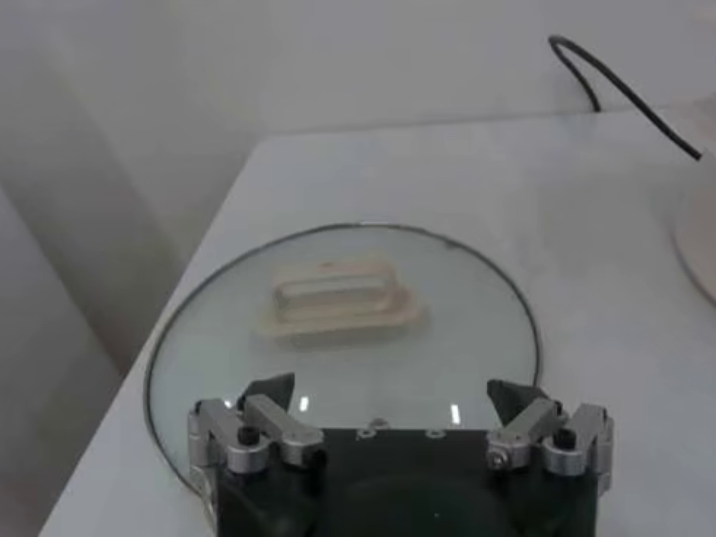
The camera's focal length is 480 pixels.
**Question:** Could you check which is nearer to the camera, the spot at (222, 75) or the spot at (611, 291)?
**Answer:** The spot at (611, 291) sits closer.

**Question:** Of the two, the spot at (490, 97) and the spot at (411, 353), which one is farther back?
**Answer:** The spot at (490, 97) is further.

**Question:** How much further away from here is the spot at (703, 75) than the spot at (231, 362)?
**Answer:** Around 9.6 inches, I think.

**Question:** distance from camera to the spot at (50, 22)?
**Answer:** About 23.3 inches.

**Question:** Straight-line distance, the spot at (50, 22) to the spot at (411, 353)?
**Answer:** Approximately 23.9 inches.

